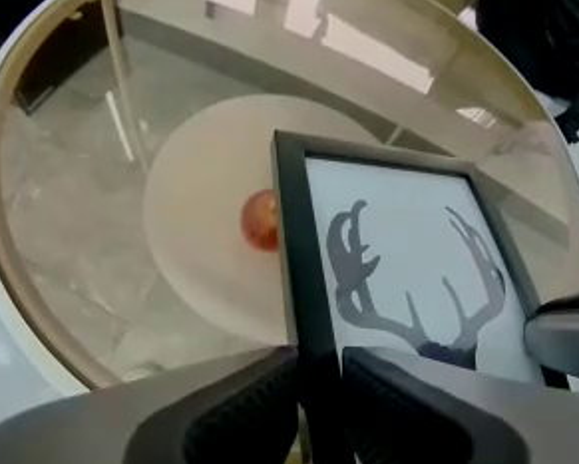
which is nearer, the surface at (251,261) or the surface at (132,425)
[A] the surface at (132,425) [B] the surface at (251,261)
[A] the surface at (132,425)
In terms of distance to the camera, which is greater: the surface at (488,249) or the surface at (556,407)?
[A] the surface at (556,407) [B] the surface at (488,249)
[B] the surface at (488,249)
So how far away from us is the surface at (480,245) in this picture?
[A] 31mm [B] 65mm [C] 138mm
[C] 138mm
